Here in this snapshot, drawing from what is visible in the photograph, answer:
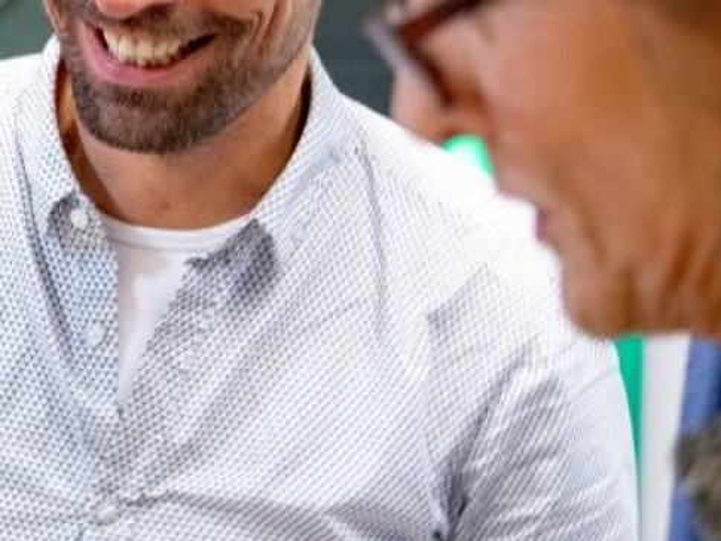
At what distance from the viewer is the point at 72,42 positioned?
171cm

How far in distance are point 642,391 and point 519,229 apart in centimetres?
180

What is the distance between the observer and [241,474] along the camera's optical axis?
1696 mm

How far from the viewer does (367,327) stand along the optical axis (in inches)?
69.1

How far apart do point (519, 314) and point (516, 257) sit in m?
0.06

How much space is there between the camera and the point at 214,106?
171 centimetres

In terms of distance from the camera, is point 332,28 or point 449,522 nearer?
point 449,522

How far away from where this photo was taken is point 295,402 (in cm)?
172

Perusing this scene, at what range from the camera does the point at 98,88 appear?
1.69m

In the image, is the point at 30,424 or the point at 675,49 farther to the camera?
the point at 30,424

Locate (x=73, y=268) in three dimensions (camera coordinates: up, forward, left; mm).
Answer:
(1, 1722, 165)

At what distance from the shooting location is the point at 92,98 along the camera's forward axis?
170cm

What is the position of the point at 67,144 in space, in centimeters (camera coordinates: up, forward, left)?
(8, 180, 18)

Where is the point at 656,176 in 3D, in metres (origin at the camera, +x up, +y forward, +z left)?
(0.02, 0.73, -0.07)

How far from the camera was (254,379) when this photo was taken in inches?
67.9

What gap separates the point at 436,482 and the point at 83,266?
0.24 meters

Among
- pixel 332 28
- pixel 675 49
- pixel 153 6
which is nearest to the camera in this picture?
pixel 675 49

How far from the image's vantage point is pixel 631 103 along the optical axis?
723 millimetres

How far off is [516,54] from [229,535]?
0.98 meters

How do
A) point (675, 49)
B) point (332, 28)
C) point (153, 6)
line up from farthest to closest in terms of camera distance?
point (332, 28)
point (153, 6)
point (675, 49)

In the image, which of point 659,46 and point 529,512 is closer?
point 659,46

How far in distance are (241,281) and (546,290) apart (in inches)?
7.2

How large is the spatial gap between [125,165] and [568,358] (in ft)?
0.93
